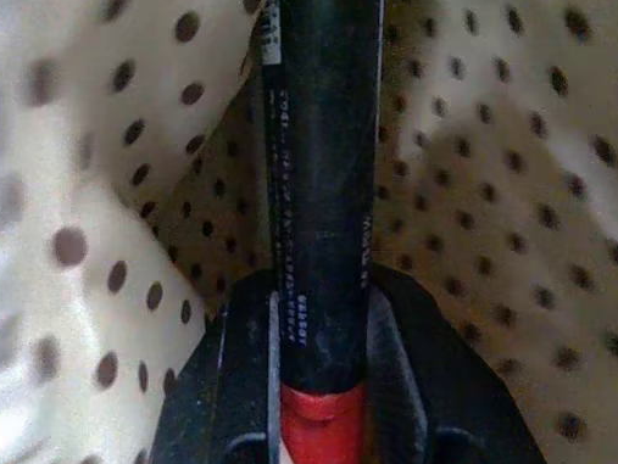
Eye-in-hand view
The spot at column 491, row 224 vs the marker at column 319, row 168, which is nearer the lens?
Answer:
the marker at column 319, row 168
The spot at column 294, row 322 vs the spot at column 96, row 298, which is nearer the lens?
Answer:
the spot at column 96, row 298
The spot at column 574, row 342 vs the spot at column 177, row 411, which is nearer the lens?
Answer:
the spot at column 177, row 411
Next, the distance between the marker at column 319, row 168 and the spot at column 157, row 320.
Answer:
~3.6 cm
